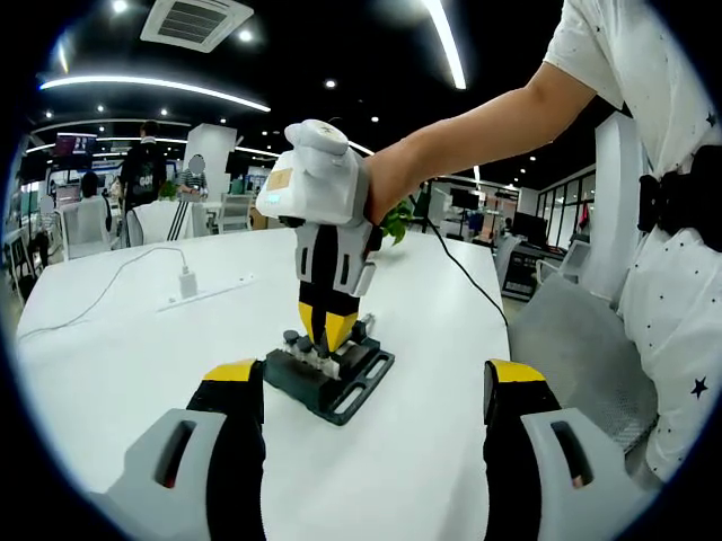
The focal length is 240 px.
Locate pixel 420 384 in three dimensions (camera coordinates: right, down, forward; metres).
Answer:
(0.068, 0.165, 0.286)

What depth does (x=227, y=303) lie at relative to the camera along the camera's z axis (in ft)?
1.359

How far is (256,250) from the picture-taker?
0.817 m

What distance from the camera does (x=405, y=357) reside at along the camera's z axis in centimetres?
34.8

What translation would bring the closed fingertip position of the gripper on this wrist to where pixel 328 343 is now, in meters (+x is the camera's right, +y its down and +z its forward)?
(-0.044, 0.021, 0.109)

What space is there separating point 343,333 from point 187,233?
108.0 cm

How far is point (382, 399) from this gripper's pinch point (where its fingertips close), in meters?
0.178

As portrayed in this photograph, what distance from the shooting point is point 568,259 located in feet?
5.543

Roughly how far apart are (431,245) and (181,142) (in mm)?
6914

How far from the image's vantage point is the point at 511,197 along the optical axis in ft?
18.169

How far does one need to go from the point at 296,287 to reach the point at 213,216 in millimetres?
3510

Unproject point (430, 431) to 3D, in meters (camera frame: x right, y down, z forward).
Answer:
(0.067, 0.186, 0.209)

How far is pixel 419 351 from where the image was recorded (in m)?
0.369

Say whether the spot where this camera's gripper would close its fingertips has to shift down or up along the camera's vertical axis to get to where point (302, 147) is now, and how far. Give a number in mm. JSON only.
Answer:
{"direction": "up", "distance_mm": 135}

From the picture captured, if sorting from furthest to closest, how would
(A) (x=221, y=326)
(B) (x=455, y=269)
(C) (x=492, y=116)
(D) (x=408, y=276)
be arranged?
(B) (x=455, y=269), (D) (x=408, y=276), (A) (x=221, y=326), (C) (x=492, y=116)

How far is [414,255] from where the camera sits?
3.683ft

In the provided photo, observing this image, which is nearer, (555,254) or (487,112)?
(487,112)

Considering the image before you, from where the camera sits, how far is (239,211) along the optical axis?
296.3 cm

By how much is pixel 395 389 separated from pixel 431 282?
0.509m

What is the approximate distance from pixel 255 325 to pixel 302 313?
7.47 inches

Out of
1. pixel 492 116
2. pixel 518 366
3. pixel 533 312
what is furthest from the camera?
pixel 533 312

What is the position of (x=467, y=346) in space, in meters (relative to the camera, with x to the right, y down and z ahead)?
(0.177, 0.152, 0.389)

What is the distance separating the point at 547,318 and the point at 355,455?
390 millimetres

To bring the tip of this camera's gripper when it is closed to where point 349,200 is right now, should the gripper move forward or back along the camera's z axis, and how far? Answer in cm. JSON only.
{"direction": "forward", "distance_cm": 6.3}

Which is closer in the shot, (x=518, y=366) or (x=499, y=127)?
(x=518, y=366)

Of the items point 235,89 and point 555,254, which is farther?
point 235,89

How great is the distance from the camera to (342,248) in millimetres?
207
